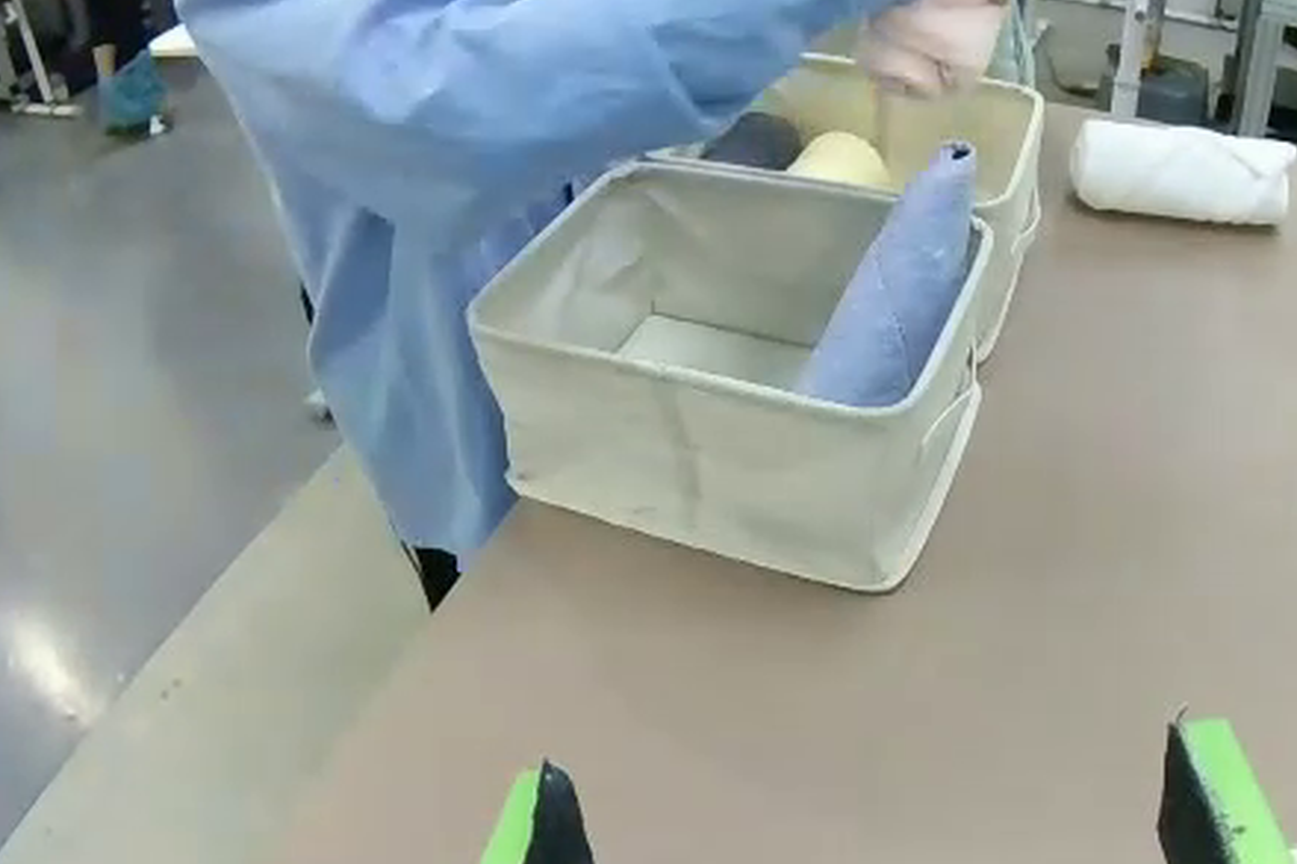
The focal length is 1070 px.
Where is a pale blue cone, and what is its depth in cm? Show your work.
Position in the image: (897, 278)
Edge pixels: (865, 259), (954, 304)
Span in the image = √((954 − 865)² + (304 − 259)²) = 100 px
Physical span ≈ 6.0 cm
Depth = focal length × physical span / span in the image = 1070 × 6.0 / 100 = 64.2 cm
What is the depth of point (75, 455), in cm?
212.8
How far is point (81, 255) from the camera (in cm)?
283.3
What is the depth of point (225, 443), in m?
2.128
